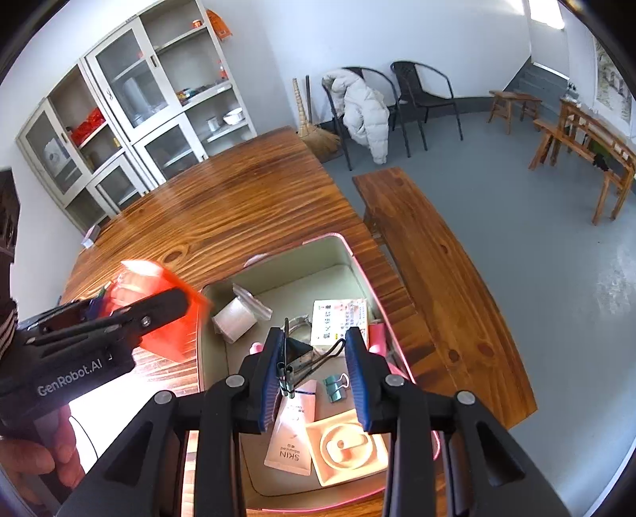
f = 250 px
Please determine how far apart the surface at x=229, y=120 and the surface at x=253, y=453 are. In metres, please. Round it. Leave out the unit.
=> 1.8
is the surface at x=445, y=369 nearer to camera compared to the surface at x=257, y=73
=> Yep.
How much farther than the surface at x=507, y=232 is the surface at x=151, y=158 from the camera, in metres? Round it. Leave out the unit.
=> 0.2
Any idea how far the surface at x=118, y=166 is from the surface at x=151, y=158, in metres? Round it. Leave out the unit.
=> 0.3
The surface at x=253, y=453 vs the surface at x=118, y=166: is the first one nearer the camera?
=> Yep.
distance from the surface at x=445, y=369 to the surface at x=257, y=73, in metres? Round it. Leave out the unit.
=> 2.1
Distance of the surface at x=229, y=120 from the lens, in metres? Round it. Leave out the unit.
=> 1.4
